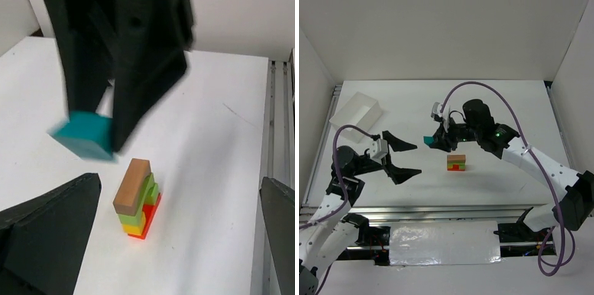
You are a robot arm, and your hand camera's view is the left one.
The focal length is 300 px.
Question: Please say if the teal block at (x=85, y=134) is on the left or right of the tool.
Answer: left

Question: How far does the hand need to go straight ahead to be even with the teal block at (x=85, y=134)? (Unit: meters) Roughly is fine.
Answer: 0.04

